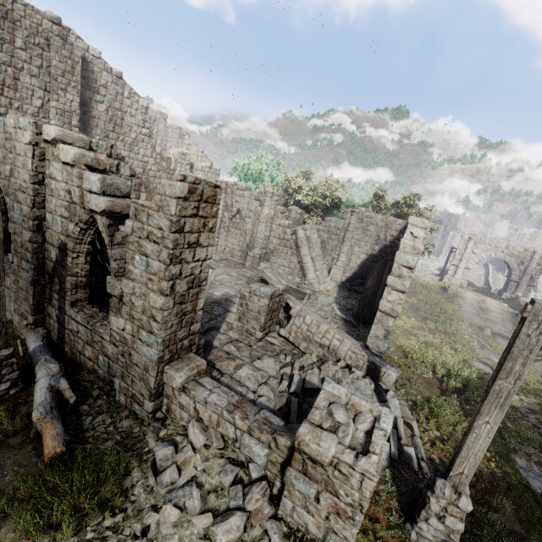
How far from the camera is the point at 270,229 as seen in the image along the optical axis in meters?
20.3

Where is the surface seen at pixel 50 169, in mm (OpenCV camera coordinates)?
(-6086, -2792, 7477)

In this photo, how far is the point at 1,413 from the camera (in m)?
5.90

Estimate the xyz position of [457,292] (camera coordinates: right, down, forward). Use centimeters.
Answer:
(1882, 218, 2731)

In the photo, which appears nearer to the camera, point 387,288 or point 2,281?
point 2,281

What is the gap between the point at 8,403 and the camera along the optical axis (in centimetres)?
640

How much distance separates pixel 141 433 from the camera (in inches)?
240

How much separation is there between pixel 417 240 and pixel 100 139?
19953mm

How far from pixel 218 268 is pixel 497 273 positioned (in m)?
59.0

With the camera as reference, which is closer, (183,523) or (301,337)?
(183,523)

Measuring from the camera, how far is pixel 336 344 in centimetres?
979

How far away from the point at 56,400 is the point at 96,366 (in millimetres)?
1568

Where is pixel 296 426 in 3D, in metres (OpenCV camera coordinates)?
(0.54, 3.27, 5.70)

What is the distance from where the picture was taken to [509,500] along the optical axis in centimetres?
605

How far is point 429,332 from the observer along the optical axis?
15.4 m

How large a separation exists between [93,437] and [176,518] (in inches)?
105

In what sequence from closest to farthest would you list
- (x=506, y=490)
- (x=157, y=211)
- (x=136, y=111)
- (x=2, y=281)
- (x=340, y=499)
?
(x=340, y=499) → (x=157, y=211) → (x=2, y=281) → (x=506, y=490) → (x=136, y=111)

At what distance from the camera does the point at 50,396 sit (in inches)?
244

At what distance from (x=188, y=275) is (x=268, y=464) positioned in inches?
164

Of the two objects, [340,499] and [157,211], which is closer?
[340,499]

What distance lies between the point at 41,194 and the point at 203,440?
7914 mm

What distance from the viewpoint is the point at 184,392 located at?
20.3ft

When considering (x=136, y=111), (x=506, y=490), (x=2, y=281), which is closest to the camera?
(x=2, y=281)
